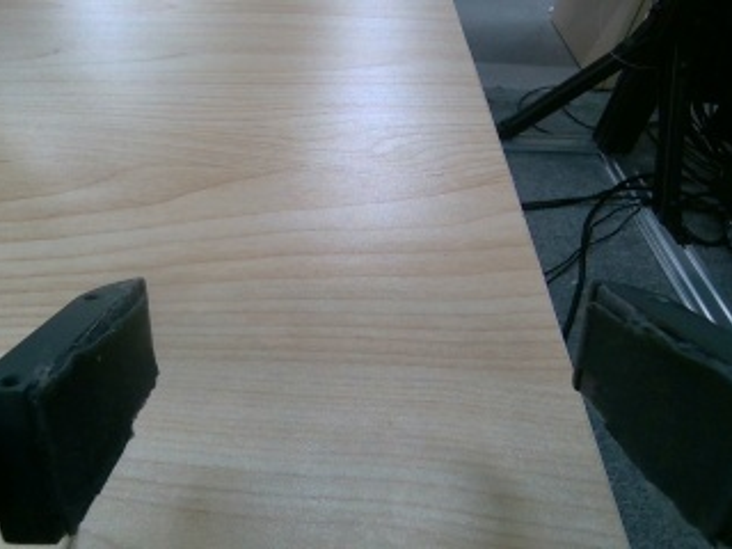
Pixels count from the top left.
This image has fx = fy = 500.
What's the z-distance of the spot at pixel (122, 62) from the camera? The spot at pixel (122, 62) sits about 23.9 cm away.
How far into the scene is the spot at pixel (522, 351), counting from the camera? That's 14.3 cm.
Give a pixel on the table, and its distance along the optical axis in cm. (241, 172), 18.7 cm
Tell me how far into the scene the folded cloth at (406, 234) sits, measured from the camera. I can't spot any folded cloth.
